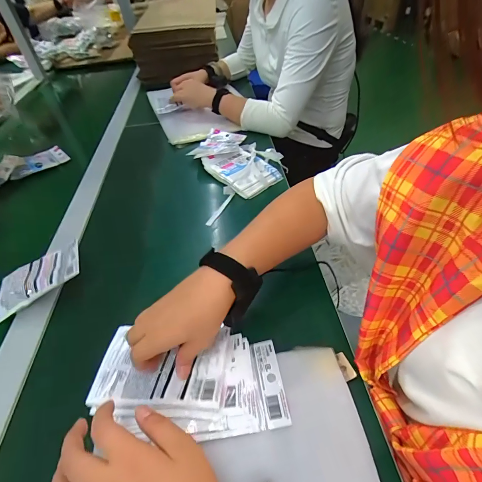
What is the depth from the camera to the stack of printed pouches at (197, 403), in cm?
33.8
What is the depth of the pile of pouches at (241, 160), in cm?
68.2
